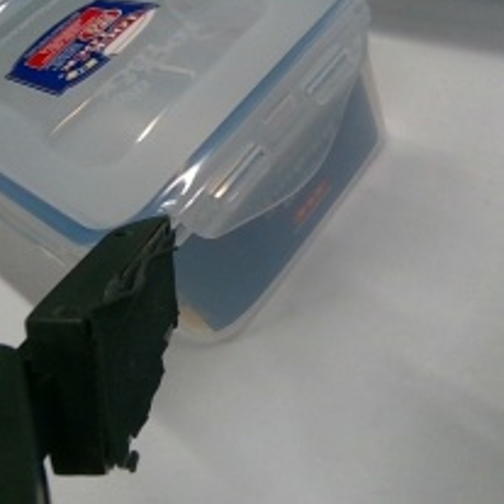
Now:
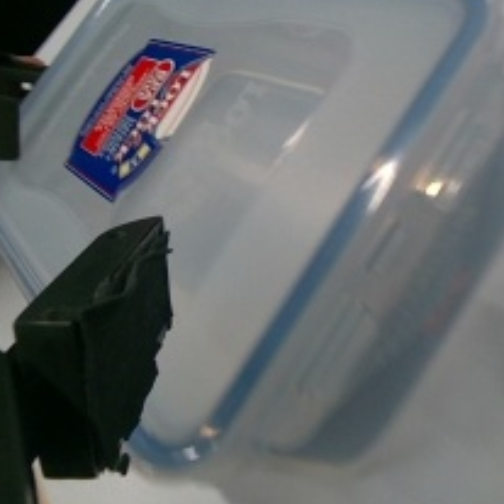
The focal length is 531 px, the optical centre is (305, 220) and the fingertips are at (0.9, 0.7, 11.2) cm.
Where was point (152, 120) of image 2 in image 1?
[99, 45]
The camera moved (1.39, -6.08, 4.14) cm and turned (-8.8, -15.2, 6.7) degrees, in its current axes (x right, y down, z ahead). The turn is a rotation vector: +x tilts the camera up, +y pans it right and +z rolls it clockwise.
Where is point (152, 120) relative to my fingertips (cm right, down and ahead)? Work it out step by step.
Match in image 1: (99, 45)
Lens distortion: small
Corrected for the turn = (99, 45) rotated by (8.8, 15.2, -6.7) degrees = (219, -17)
Shift in y = -17 − 120 = -137 px
Pixels from centre = -17 − 220 = -237 px
Depth = (focal length × move down − pixels from centre × move ahead) / shift = (531 × (-6.08) − (-237) × 4.14) / (-137) = (-3228.48 − (-981.18)) / (-137) = -2247.3 / (-137) = 16.4 cm
Right of the camera = (x − centre x) × depth / focal length = (152 − 305) × 16.4 / 531 = -4.7 cm
Down from the camera = (y − centre y) × depth / focal length = (120 − 220) × 16.4 / 531 = -3.1 cm
From the fingertips = (right, down, depth) − fingertips = (-4.7, -3.1, 16.4) − (0.9, 0.7, 11.2) = (-5.6, -3.8, 5.2) cm
Between the fingers? no
